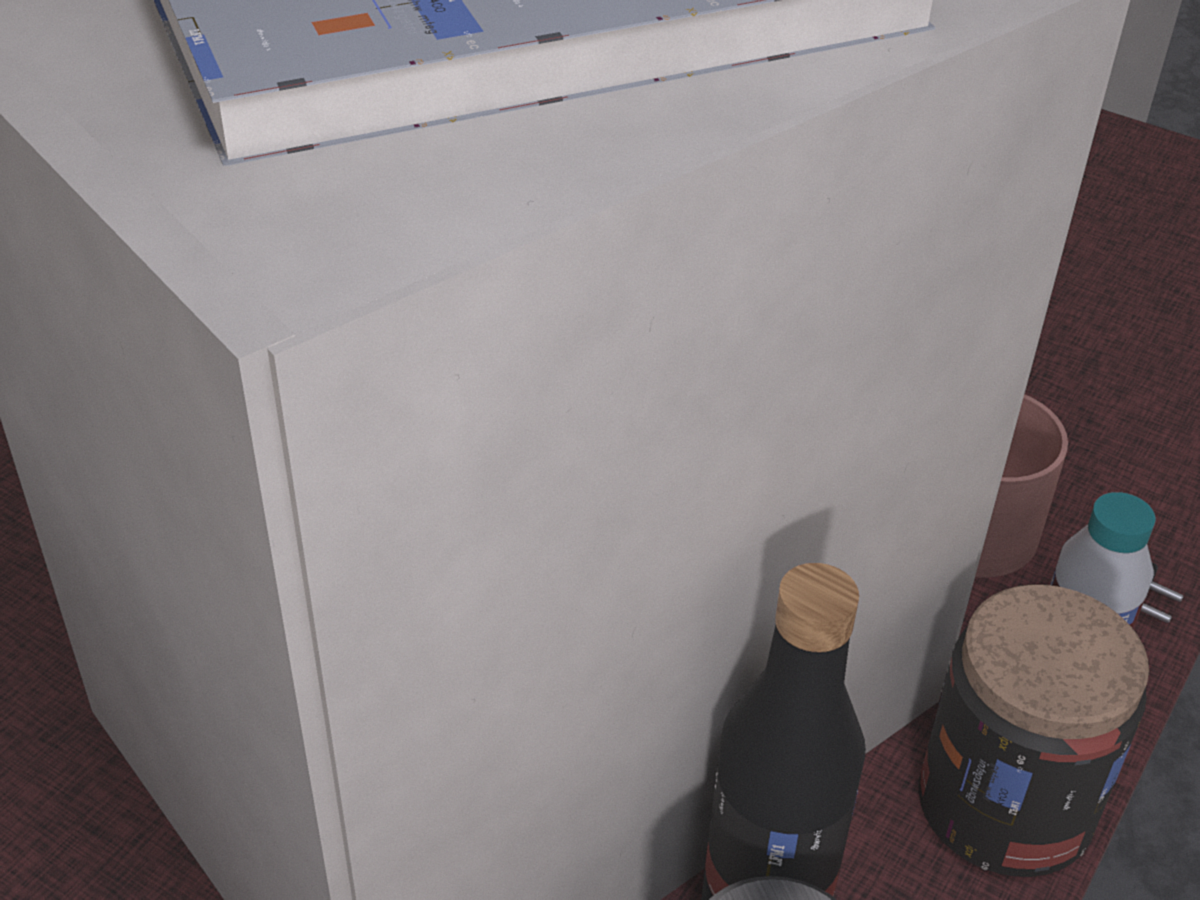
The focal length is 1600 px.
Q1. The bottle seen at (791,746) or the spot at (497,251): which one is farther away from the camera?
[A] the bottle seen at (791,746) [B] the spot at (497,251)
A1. A

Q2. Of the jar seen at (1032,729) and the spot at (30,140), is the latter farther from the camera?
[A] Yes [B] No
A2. B

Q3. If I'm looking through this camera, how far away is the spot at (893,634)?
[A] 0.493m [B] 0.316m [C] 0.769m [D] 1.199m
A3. C

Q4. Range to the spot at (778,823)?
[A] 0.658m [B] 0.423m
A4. A

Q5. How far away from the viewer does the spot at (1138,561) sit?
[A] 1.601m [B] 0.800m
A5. B

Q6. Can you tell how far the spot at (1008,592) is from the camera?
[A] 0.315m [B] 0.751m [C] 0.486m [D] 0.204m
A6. B

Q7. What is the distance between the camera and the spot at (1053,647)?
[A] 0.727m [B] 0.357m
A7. A

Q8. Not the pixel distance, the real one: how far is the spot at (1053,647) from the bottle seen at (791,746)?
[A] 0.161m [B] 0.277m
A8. A

